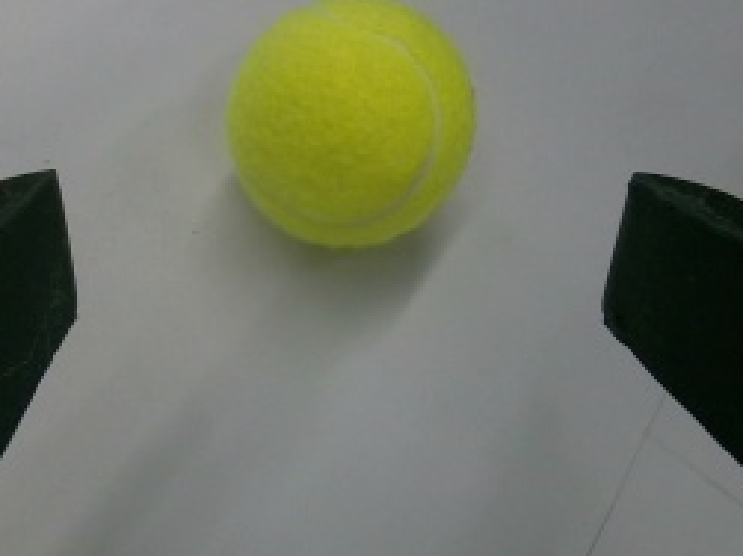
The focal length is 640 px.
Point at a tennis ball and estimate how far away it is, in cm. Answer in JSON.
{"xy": [347, 119], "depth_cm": 14.4}
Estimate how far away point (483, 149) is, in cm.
22.4
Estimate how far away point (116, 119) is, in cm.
20.5
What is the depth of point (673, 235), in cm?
8.5
